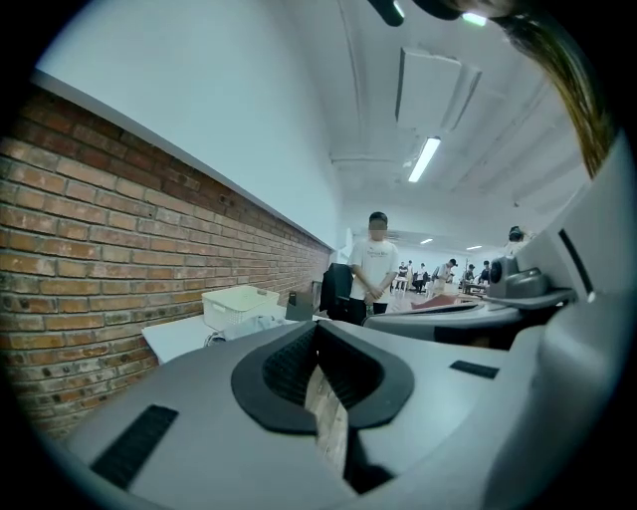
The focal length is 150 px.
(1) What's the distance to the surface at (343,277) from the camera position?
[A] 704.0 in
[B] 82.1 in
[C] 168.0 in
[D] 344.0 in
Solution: B
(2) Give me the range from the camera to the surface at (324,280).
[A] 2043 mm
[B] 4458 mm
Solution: A
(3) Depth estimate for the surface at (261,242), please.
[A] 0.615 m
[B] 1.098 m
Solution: B
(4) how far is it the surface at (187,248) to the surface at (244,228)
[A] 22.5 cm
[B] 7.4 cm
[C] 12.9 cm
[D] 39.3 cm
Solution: D
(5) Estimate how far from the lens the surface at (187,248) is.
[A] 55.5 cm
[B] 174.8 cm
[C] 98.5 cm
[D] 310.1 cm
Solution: A
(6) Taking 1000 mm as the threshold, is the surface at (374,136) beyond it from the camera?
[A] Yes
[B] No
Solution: A
